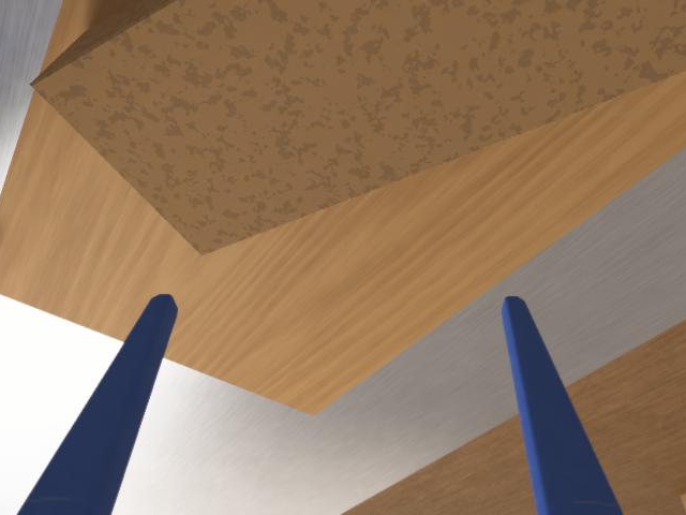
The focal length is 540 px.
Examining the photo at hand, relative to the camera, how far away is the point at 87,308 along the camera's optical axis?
381mm

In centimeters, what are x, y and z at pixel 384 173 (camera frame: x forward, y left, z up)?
(22.0, -1.7, 3.5)

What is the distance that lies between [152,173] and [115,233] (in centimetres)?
11.4

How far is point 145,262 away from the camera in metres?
0.34

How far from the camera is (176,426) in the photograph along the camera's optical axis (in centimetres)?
49.6

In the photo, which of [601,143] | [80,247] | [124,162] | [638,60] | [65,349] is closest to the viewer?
[638,60]

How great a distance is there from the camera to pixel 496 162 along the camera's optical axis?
270 millimetres

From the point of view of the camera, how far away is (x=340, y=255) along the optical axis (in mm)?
326

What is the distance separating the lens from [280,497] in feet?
1.96

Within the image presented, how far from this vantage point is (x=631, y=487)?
2352 mm

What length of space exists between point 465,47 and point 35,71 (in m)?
0.20

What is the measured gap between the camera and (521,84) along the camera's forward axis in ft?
0.61

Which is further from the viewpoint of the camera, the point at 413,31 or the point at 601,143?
the point at 601,143

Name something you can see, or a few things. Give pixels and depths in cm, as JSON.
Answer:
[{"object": "box", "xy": [351, 90], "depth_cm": 19.6}]

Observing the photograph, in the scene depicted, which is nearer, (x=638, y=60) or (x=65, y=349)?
(x=638, y=60)

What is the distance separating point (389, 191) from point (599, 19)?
13.9cm

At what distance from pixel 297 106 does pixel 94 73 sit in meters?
0.07

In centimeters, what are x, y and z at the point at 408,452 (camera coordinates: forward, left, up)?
(50.3, -6.3, -18.4)
